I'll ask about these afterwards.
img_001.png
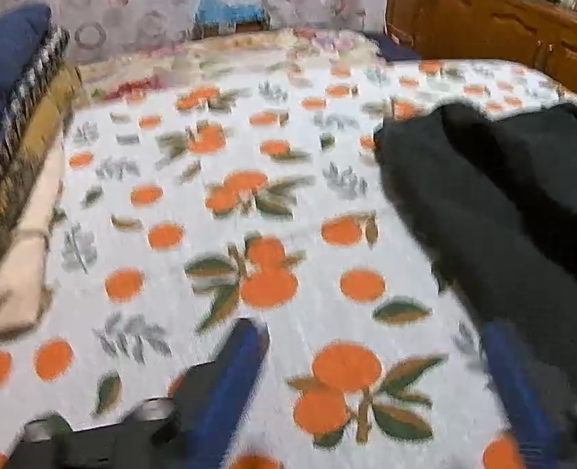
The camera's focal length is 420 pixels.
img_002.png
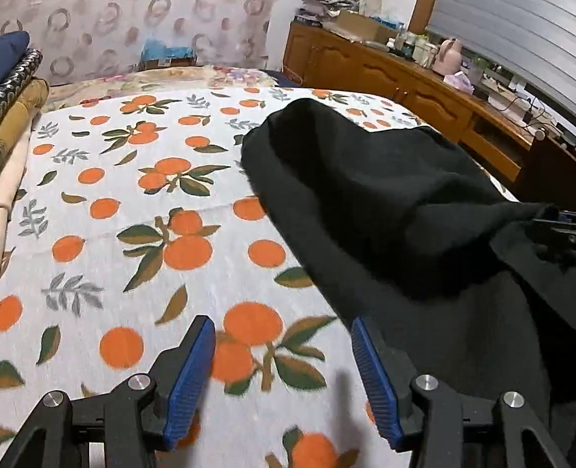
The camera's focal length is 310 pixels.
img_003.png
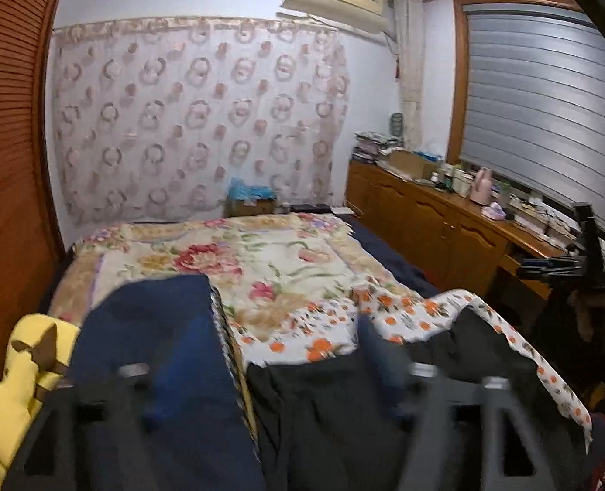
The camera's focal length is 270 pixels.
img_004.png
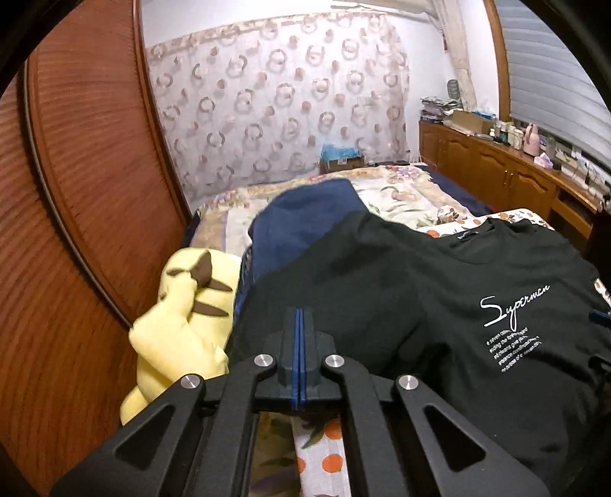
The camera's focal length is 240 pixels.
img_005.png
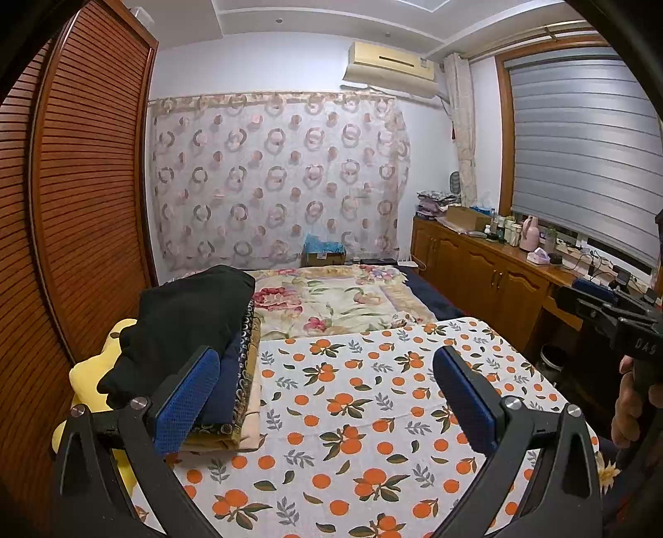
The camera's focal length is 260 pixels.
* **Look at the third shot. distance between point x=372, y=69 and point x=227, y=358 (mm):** 2492
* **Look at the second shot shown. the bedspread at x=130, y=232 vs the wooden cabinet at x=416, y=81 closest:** bedspread
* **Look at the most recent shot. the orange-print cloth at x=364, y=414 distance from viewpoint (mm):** 341
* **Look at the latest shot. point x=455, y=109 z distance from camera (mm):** 1713
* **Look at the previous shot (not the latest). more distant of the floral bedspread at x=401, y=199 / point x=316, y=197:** floral bedspread at x=401, y=199
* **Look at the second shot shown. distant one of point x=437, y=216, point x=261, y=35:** point x=261, y=35
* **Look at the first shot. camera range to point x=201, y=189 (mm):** 273
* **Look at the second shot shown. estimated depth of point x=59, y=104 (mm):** 831
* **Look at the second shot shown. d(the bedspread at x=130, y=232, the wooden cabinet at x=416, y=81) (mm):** 1531
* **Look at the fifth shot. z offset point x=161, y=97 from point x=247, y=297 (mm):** 1075
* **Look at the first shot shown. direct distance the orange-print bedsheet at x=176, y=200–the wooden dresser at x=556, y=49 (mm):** 1511
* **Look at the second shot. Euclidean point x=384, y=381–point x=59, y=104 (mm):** 1256
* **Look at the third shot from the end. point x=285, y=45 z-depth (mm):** 1613
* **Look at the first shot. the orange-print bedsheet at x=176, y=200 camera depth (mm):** 264
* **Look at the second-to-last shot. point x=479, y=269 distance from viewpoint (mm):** 280
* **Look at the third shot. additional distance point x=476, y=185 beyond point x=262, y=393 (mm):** 1249
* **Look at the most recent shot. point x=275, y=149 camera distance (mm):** 1894
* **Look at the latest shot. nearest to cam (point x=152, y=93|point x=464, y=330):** point x=464, y=330
